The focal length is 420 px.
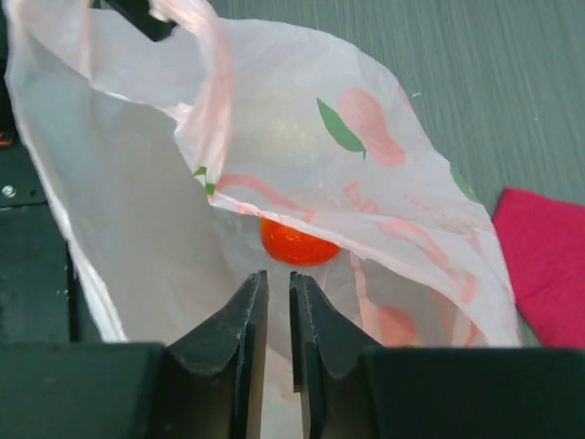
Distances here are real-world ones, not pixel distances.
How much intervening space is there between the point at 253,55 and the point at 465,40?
0.31 meters

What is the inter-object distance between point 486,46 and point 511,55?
0.105ft

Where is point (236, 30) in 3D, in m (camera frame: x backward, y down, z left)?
(-0.291, -0.129, 0.038)

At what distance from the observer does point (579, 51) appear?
0.52 meters

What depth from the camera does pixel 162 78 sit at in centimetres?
27.7

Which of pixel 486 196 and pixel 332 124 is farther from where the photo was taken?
pixel 486 196

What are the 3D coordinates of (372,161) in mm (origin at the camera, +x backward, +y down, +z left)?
(-334, -45, -63)

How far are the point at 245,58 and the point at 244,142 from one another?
60 mm

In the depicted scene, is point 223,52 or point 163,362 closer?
point 163,362

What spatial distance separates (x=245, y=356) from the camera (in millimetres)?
84

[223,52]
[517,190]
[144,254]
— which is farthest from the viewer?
[517,190]

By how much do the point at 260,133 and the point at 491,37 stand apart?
1.169ft

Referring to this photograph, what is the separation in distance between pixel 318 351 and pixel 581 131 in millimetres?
546

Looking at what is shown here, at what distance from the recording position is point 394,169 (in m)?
0.34

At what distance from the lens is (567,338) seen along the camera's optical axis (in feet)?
1.34

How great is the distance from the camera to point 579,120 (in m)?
0.50

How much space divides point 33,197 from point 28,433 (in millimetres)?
430

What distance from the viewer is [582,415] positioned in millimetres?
30

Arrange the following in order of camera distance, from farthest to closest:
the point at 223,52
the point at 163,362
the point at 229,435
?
the point at 223,52 → the point at 229,435 → the point at 163,362

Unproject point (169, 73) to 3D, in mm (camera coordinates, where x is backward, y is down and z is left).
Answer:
(-278, -95, 80)

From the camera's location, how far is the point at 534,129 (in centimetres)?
48.6

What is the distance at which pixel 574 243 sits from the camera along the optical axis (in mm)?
443

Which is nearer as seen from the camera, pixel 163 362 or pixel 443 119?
pixel 163 362
